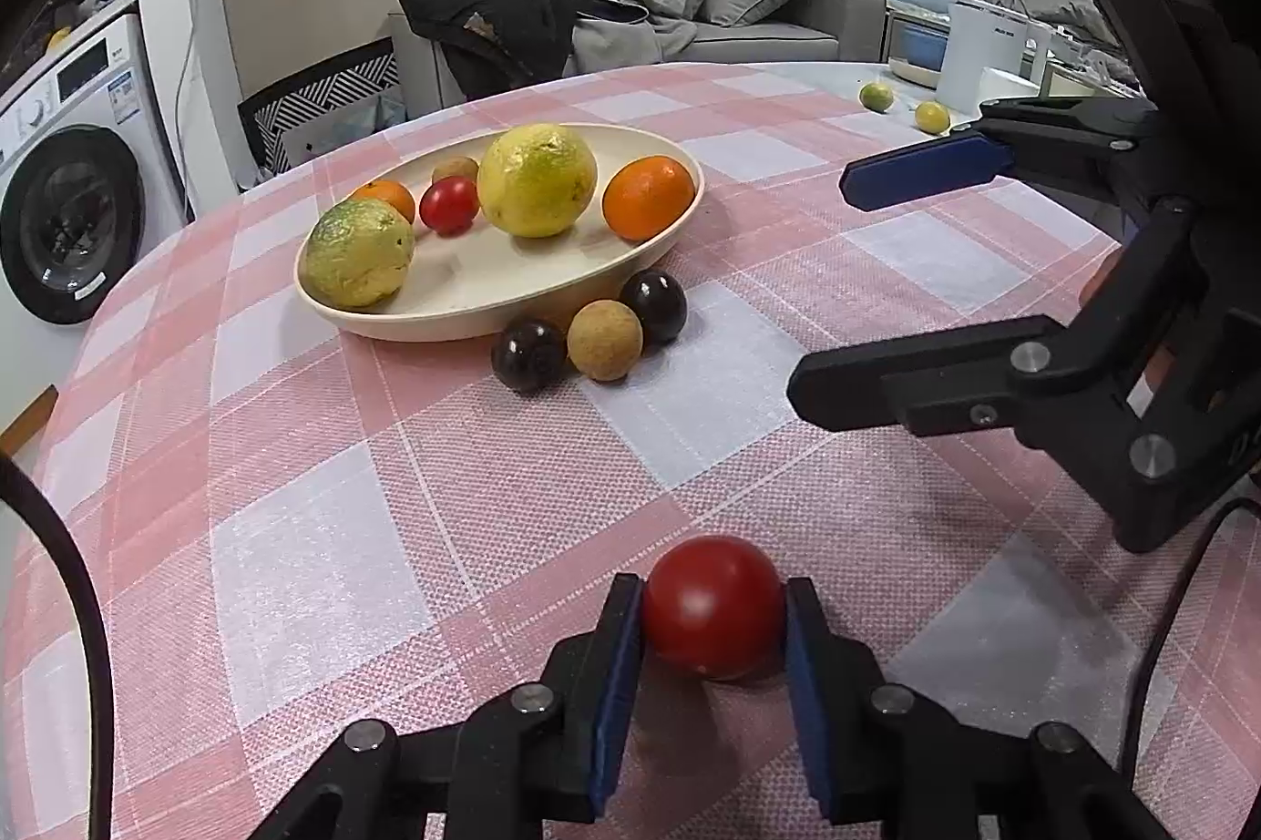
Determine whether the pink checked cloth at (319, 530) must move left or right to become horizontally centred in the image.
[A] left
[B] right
B
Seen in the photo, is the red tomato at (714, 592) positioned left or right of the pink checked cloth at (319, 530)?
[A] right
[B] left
A
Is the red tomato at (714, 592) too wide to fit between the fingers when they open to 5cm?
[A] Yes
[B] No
B
